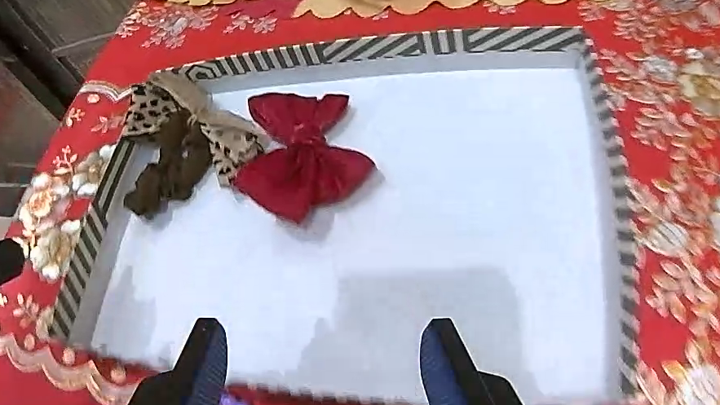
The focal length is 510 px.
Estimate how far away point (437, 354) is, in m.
0.109
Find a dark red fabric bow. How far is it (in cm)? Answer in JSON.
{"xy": [299, 176], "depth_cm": 29.8}
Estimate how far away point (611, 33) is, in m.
0.310
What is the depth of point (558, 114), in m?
0.288
